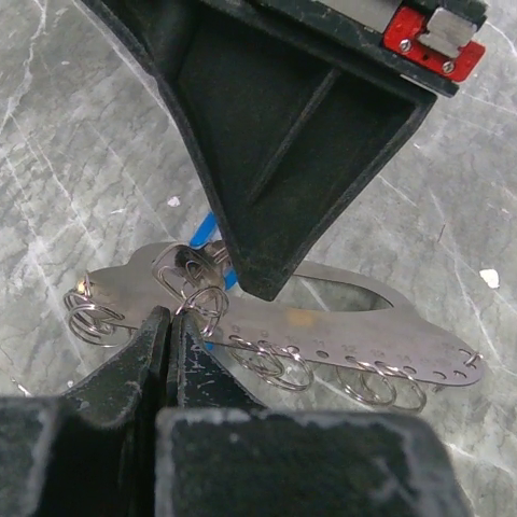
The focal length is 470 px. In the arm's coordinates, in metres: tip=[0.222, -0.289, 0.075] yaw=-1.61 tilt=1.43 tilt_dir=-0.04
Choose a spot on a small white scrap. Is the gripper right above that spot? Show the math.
Small white scrap: pixel (488, 274)
Going straight down, the gripper lands at: (180, 374)
Offset right in the image ≈ 0.147 m
Offset up in the image ≈ 0.049 m
Image right, in the arm's axes = (cos(yaw), sin(yaw)) = (cos(-1.61), sin(-1.61)) = (-0.039, -0.999)
Image up, in the arm's axes = (-sin(yaw), cos(yaw)) = (0.999, -0.039)
Move = offset right × image right + offset up × image up = 0.147 × (-0.039, -0.999) + 0.049 × (0.999, -0.039) = (0.043, -0.149) m
Goal = tip + move = (0.222, -0.289) + (0.043, -0.149) = (0.265, -0.438) m
Distance to move = √(0.043² + (-0.149)²) = 0.155 m
Lined up (within 0.02 m)? 0.155 ≥ 0.02, so no
